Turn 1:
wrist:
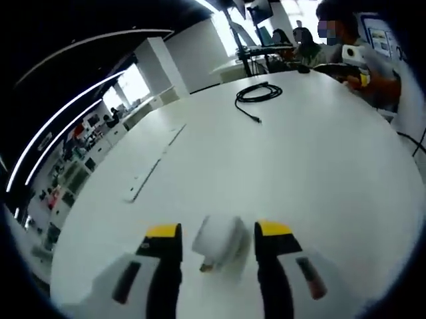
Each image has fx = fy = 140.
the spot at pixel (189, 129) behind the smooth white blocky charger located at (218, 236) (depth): 0.294 m.
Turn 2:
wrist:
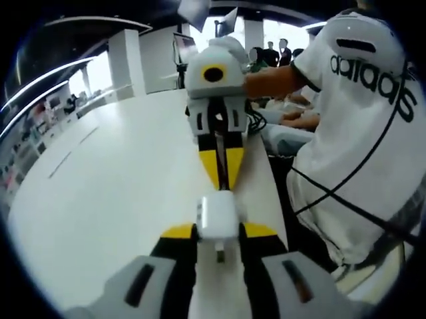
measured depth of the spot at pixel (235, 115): 0.177 m.
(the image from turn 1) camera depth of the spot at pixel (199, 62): 3.988 m.
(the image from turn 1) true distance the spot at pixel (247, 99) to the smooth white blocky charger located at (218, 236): 0.385 m.
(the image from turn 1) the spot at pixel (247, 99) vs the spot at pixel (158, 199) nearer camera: The spot at pixel (158, 199).
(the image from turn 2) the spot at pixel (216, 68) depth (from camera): 0.141 m.
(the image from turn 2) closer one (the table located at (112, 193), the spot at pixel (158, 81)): The table located at (112, 193).
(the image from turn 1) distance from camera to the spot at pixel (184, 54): 3.839 m.
